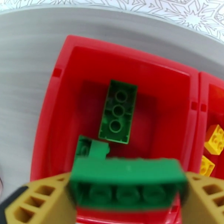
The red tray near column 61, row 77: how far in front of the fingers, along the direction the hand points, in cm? 4.4 cm.
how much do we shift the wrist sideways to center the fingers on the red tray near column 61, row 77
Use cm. 4.8 cm to the left.
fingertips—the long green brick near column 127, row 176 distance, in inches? 0.9 in.
